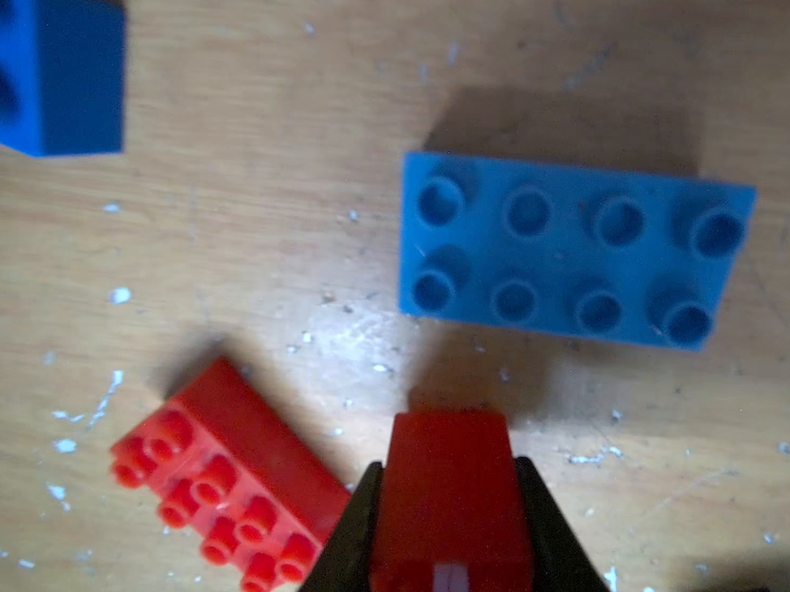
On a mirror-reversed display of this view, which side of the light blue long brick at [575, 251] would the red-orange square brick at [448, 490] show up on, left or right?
right
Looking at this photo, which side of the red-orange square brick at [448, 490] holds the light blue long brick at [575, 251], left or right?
right
